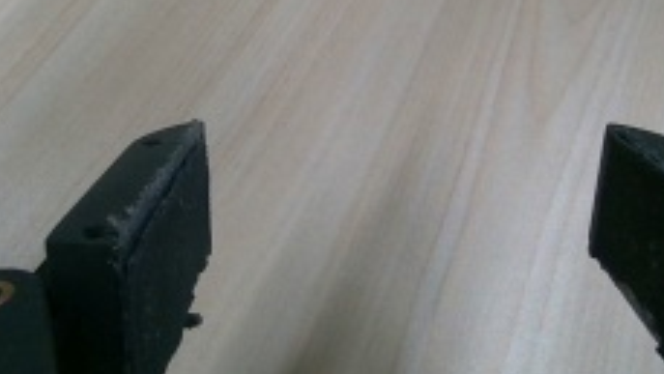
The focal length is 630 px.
Need the farther of point <50, 273> and point <578, 71> from the camera. point <578, 71>
please estimate depth for point <155, 4>
I need it in millimetres. 165 mm
Check if point <523, 366> is closer to camera than point <627, 73>. True or false? true
Check whether the distance from the camera to point <569, 189> exceeds 260 mm. True or false? false
What's the z-distance of point <279, 178> from the camera, in millimetres? 152 mm
I'm wondering how far point <50, 273> is from point <578, 71>. I need it in millimetres. 159 mm
What is the true 3D distance from point <155, 4> to point <279, 178>, in millimetres? 59 mm
